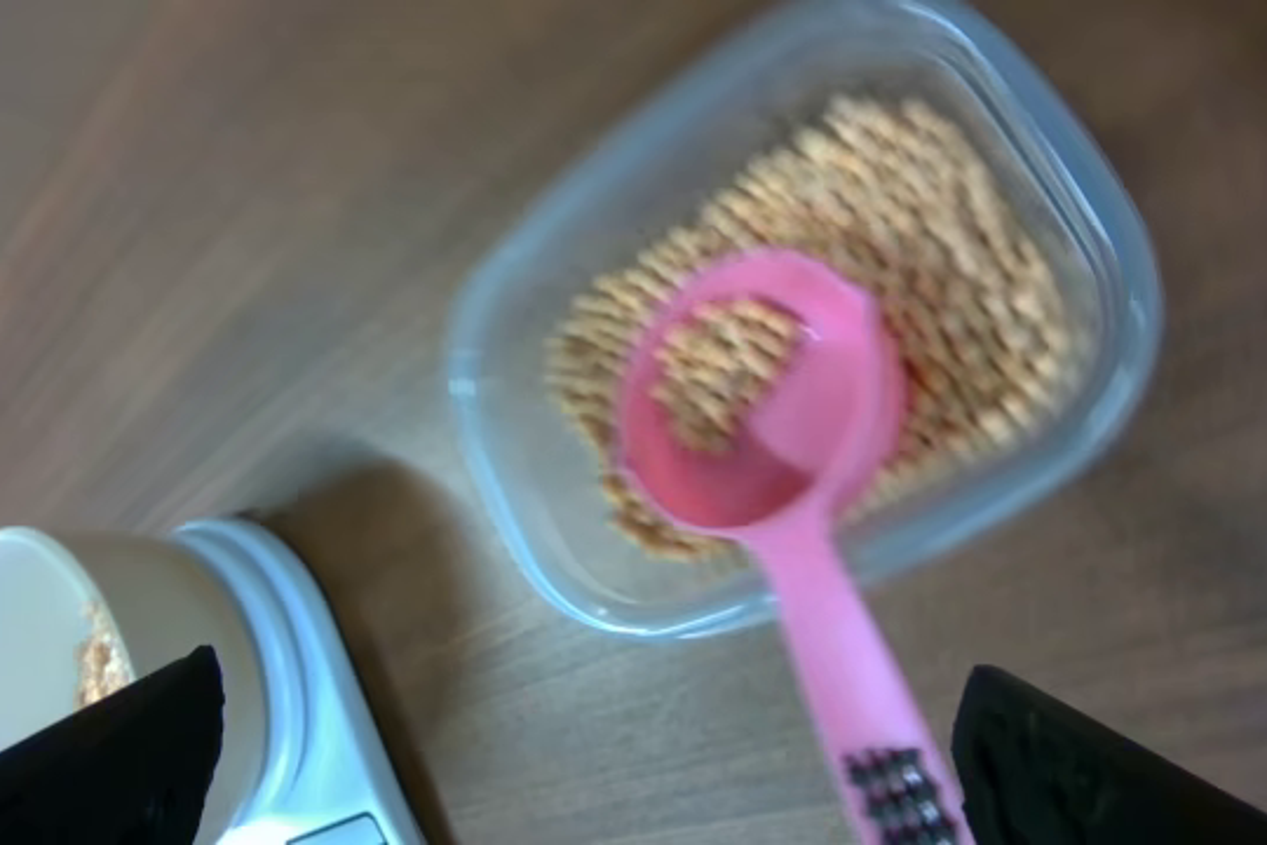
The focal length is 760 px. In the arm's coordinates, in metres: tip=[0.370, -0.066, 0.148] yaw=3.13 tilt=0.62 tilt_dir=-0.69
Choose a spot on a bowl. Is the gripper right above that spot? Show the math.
Bowl: pixel (871, 48)
Spot straight below the gripper: (777, 562)
Gap right in the picture ≈ 0.015 m
Gap up in the picture ≈ 0.113 m
Picture right, in the arm's axes = (cos(yaw), sin(yaw)) = (cos(3.13), sin(3.13)) = (-1.000, 0.012)
Picture up, in the arm's axes = (-sin(yaw), cos(yaw)) = (-0.012, -1.000)
Move = gap right * picture right + gap up * picture up = 0.015 * (-1.000, 0.012) + 0.113 * (-0.012, -1.000) = (-0.016, -0.113) m
Goal = tip + move = (0.370, -0.066) + (-0.016, -0.113) = (0.354, -0.179) m
Length of the move = sqrt((-0.016)^2 + (-0.113)^2) = 0.114 m
Lined up (within 0.02 m)? 0.114 >= 0.02, so no
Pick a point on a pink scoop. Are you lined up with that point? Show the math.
Pink scoop: pixel (768, 470)
Spot straight below the gripper: (777, 562)
Gap right in the picture ≈ -0.015 m
Gap up in the picture ≈ 0.016 m
Picture right, in the arm's axes = (cos(yaw), sin(yaw)) = (cos(3.13), sin(3.13)) = (-1.000, 0.012)
Picture up, in the arm's axes = (-sin(yaw), cos(yaw)) = (-0.012, -1.000)
Move = gap right * picture right + gap up * picture up = -0.015 * (-1.000, 0.012) + 0.016 * (-0.012, -1.000) = (0.015, -0.016) m
Goal = tip + move = (0.370, -0.066) + (0.015, -0.016) = (0.385, -0.082) m
Length of the move = sqrt(0.015^2 + (-0.016)^2) = 0.022 m
Lined up (within 0.02 m)? 0.022 >= 0.02, so no
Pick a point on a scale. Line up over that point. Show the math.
Scale: pixel (329, 799)
Spot straight below the gripper: (777, 562)
Gap right in the picture ≈ -0.214 m
Gap up in the picture ≈ -0.144 m
Picture right, in the arm's axes = (cos(yaw), sin(yaw)) = (cos(3.13), sin(3.13)) = (-1.000, 0.012)
Picture up, in the arm's axes = (-sin(yaw), cos(yaw)) = (-0.012, -1.000)
Move = gap right * picture right + gap up * picture up = -0.214 * (-1.000, 0.012) + (-0.144) * (-0.012, -1.000) = (0.216, 0.141) m
Goal = tip + move = (0.370, -0.066) + (0.216, 0.141) = (0.586, 0.075) m
Length of the move = sqrt(0.216^2 + 0.141^2) = 0.258 m
Lined up to begin with (within 0.02 m)? 0.258 >= 0.02, so no
